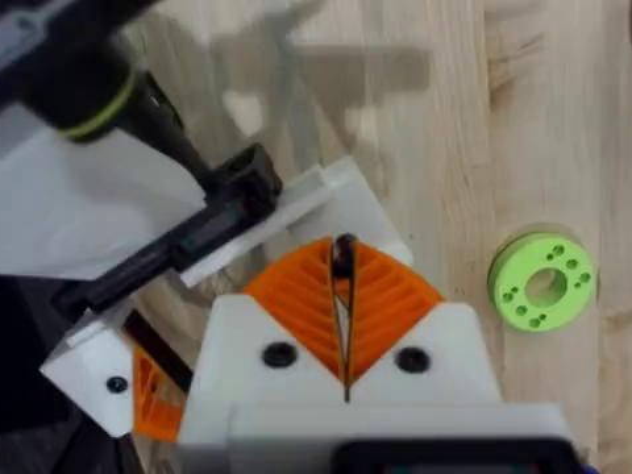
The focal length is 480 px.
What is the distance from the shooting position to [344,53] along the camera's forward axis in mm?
355

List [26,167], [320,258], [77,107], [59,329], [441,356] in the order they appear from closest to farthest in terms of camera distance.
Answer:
[77,107] < [26,167] < [441,356] < [320,258] < [59,329]

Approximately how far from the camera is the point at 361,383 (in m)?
0.129

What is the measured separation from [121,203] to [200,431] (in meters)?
0.077

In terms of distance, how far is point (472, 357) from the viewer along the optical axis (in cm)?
13.6

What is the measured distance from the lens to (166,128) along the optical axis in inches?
7.45

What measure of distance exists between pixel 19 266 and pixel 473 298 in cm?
36.3

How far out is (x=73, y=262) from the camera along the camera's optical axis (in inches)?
6.71

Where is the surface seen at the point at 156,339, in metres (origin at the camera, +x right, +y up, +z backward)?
(-0.080, -0.051, -0.246)

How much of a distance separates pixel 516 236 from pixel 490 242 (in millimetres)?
24

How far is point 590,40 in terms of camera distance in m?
0.360

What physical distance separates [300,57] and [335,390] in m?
0.286

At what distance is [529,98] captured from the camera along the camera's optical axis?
37.2 cm

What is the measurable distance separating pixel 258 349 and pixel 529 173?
1.082ft

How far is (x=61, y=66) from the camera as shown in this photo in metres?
0.080

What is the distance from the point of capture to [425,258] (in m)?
0.413

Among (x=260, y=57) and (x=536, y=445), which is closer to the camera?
(x=536, y=445)

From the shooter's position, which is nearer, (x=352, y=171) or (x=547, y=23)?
(x=352, y=171)

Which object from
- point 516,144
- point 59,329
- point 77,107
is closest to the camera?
point 77,107

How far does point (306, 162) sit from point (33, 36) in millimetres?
308

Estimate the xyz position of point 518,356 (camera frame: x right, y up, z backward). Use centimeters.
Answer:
(19.1, -11.3, -45.1)

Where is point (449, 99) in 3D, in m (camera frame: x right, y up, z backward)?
(0.104, 0.107, -0.370)

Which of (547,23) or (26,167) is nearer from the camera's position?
(26,167)
